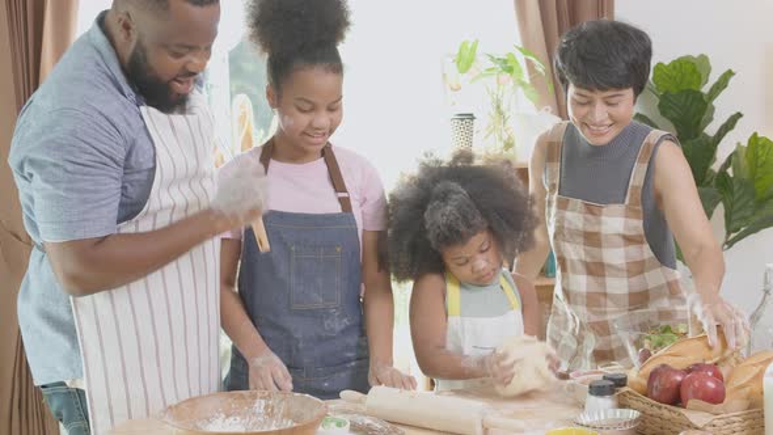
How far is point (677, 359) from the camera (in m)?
1.855
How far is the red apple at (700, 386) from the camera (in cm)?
171.3
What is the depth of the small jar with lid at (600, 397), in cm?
182.0
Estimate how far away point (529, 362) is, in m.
1.990
